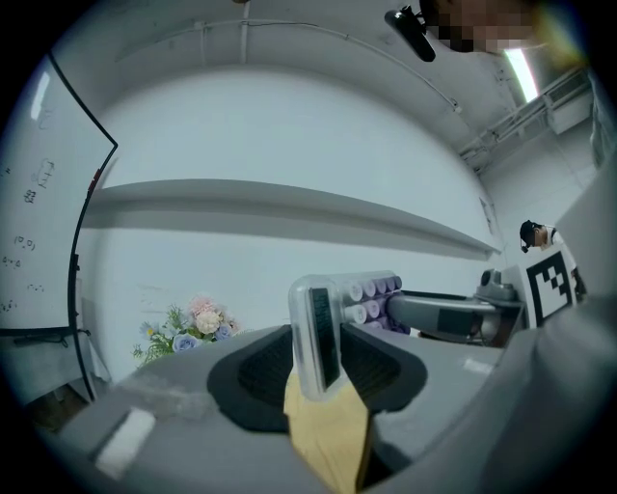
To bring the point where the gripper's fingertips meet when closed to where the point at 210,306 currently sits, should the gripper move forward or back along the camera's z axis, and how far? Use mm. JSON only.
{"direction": "forward", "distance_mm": 142}

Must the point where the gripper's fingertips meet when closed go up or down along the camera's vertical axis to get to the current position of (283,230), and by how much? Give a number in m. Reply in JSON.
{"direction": "up", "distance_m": 0.135}

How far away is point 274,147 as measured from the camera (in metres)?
0.516

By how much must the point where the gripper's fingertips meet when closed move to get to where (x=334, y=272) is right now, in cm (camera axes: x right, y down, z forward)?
(9.4, 4.9, 51.8)

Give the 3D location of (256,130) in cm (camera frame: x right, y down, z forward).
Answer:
(-23.9, -52.6, 51.7)

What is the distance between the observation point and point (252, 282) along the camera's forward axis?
0.536 metres

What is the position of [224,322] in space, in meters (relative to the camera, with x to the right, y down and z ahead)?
(-0.185, 0.157, 0.264)

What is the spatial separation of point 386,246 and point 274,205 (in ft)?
1.984

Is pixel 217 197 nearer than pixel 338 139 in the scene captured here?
Yes

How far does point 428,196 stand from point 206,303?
1161 millimetres

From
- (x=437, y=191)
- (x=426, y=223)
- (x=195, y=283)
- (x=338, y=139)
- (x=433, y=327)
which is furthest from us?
(x=437, y=191)

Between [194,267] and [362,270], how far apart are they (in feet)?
2.393

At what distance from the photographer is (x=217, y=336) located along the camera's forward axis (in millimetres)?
231

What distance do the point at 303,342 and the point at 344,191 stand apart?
1.833 feet

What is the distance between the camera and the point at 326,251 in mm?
639

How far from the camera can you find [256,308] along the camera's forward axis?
52.0 centimetres

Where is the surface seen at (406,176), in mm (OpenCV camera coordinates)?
(561, -431, 712)

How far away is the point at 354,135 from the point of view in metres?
0.671

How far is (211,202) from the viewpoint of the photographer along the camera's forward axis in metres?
0.548

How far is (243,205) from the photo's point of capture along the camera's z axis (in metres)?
0.583

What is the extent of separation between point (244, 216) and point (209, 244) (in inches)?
7.26

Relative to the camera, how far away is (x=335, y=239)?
26.09 inches

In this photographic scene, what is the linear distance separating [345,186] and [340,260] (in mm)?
318

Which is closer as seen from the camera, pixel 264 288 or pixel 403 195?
pixel 264 288

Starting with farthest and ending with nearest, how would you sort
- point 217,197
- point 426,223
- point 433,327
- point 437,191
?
point 437,191, point 426,223, point 217,197, point 433,327

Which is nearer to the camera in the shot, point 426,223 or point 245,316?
point 245,316

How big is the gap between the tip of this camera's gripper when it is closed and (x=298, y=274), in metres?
0.484
